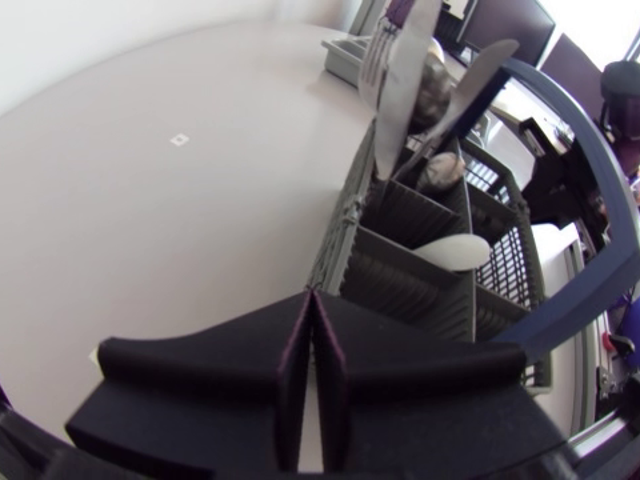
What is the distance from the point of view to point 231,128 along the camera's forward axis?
331mm

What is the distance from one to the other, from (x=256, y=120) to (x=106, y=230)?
228 millimetres

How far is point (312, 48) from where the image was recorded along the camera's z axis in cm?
57.7

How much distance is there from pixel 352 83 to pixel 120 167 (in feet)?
1.386

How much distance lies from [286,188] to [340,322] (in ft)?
0.808

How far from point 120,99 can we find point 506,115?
117.3 centimetres

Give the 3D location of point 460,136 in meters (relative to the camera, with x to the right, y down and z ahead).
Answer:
(0.131, -0.093, 0.246)

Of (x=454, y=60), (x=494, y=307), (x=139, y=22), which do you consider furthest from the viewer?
(x=454, y=60)

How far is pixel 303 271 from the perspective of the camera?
0.843 feet

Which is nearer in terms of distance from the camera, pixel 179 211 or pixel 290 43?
pixel 179 211

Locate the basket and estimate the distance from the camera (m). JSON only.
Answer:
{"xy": [412, 266], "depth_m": 0.182}

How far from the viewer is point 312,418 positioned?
19.0cm

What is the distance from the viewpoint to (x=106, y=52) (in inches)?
13.50

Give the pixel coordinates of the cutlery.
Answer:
(418, 80)

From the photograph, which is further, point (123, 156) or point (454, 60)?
point (454, 60)

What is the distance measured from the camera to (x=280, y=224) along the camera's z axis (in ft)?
0.909

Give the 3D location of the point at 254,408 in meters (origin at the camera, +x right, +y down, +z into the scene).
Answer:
(-0.009, 0.025, 0.038)

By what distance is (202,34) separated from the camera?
47.5 cm

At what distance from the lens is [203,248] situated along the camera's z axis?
0.236m
